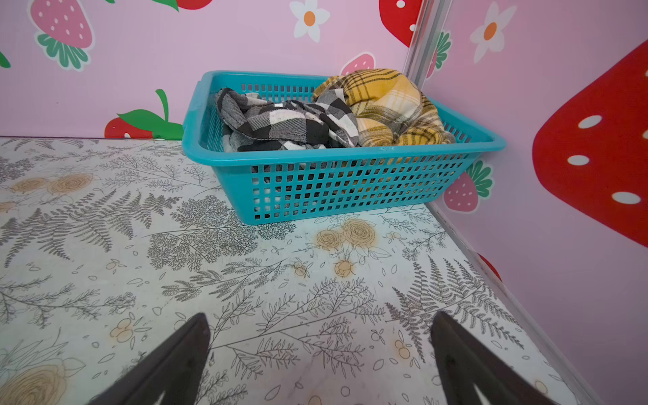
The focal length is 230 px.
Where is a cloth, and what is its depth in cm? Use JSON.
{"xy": [314, 124], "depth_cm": 23.9}
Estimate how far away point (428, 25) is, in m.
0.37
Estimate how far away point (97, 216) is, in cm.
25.5
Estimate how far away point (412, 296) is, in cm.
22.3
